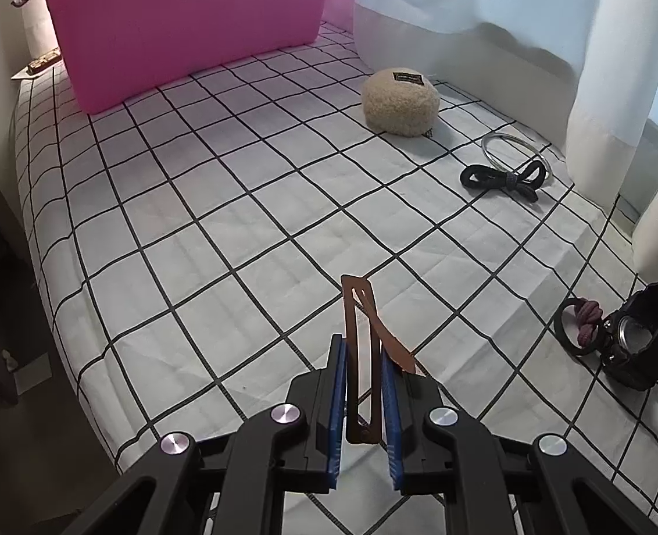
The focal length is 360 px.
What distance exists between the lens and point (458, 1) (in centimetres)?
26.9

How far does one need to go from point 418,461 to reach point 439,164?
23.9 centimetres

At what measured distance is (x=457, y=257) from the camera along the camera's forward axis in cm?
20.7

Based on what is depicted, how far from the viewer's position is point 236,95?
302mm

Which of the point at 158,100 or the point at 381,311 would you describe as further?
the point at 158,100

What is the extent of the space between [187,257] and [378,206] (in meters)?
0.123

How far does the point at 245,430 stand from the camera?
0.072 m

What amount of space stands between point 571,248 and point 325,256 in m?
0.180

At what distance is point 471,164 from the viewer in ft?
0.878

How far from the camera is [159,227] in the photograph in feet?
0.672

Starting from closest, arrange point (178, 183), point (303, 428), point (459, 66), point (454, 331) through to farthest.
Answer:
point (303, 428) < point (454, 331) < point (178, 183) < point (459, 66)

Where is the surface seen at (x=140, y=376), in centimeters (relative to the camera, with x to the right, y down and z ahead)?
(-9.2, 5.3, 15.1)

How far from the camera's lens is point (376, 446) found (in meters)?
0.142

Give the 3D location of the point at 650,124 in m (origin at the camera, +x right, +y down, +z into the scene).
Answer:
(0.305, -0.137, 0.217)

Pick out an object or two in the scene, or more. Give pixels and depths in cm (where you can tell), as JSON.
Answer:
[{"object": "woolly cream pouch", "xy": [400, 102], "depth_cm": 25.2}, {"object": "checked white sheet", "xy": [225, 241], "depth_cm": 20.2}, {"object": "purple knot", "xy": [582, 325], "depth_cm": 17.8}, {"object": "pink tub", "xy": [184, 20], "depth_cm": 26.1}, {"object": "black watch", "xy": [649, 334]}, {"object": "black bow tie", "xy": [507, 177]}]

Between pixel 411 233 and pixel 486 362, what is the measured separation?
9.1cm

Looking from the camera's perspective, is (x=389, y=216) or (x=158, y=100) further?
(x=158, y=100)

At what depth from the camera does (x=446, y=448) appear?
0.226 feet
